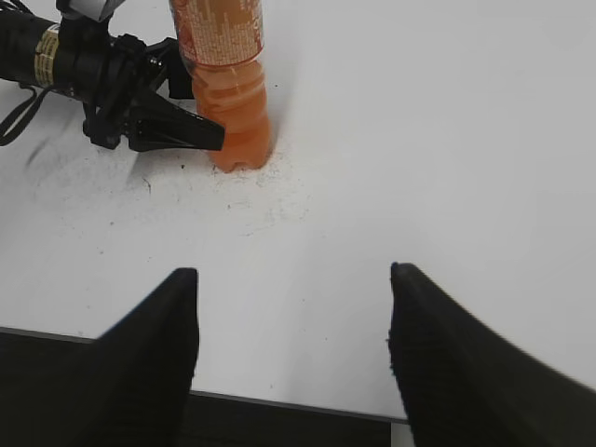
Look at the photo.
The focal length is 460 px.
### Check: the bottle @ (233, 101) lies to the left of the end effector?
[A] Yes
[B] No
A

### How far is the bottle @ (233, 101) displaced vertically from the end effector's aim, in the end effector frame in millimeters?
up: 7 millimetres

### How far forward, along the gripper's axis, is the bottle @ (233, 101) from the tips of the jaws?
[A] 117 millimetres
[B] 223 millimetres
B

